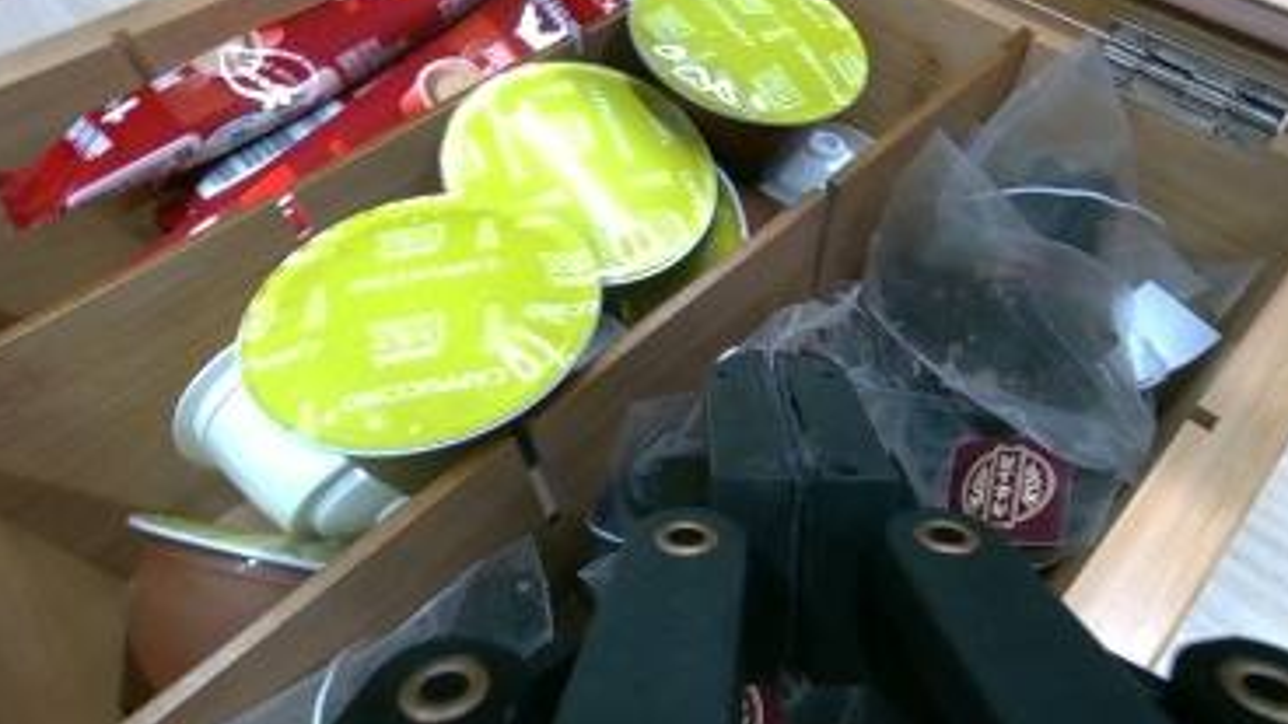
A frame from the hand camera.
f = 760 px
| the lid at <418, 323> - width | 0.05 m |
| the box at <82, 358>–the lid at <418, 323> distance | 0.06 m |
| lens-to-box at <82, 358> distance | 0.13 m |
